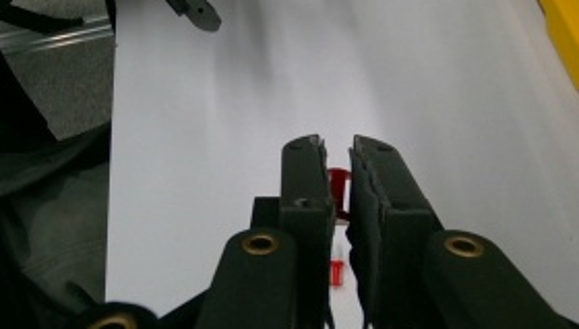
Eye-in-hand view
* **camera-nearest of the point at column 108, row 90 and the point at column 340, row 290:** point at column 340, row 290
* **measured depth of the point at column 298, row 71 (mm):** 310
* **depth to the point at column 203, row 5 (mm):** 236
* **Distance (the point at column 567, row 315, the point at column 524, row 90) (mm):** 132
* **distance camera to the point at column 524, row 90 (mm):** 276
